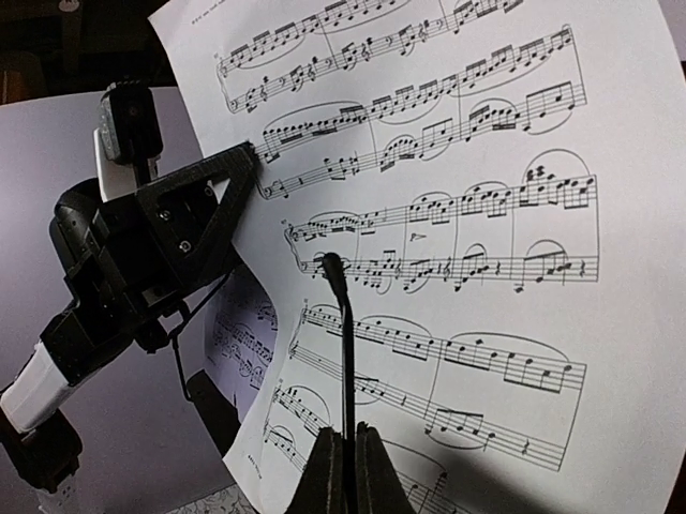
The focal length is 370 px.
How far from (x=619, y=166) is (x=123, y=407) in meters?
0.879

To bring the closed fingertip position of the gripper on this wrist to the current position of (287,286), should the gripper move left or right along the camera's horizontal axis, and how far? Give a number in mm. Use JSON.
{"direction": "left", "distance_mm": 30}

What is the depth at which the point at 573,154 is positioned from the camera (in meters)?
0.076

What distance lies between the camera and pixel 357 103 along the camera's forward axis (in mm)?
128

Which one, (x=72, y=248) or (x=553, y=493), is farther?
(x=72, y=248)

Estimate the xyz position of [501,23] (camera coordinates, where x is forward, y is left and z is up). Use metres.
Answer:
(0.088, -0.047, 0.070)

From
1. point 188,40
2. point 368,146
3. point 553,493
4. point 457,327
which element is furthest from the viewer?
point 188,40

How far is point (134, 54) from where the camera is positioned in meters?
2.477

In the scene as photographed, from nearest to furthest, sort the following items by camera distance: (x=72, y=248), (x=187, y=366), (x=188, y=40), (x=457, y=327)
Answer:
1. (x=457, y=327)
2. (x=188, y=40)
3. (x=72, y=248)
4. (x=187, y=366)

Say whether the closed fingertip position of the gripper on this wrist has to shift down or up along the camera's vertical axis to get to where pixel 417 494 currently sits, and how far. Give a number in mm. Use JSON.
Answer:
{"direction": "down", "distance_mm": 31}

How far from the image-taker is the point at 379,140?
12.8 cm

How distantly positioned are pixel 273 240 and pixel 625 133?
0.148m

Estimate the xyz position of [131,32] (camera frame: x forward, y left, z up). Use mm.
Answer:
(2217, 1723, 1794)

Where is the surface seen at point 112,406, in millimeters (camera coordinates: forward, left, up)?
(636, 506, -329)

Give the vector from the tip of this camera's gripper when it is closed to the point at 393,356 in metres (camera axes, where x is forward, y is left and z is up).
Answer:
(0.029, -0.016, 0.017)

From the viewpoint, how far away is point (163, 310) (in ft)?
0.617

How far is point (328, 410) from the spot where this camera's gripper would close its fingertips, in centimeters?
5.9

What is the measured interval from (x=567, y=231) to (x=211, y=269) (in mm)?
165

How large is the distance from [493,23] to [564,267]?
7.5 cm

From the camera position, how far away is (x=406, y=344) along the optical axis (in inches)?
4.65

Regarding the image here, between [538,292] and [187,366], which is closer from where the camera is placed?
[538,292]

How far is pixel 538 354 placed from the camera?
8.0 centimetres

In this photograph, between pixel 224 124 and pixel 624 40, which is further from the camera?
pixel 224 124

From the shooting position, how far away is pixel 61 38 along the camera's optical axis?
5.916 ft

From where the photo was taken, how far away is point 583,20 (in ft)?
0.254

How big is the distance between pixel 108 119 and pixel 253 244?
0.125 meters

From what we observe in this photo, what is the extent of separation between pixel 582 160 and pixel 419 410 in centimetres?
8.7
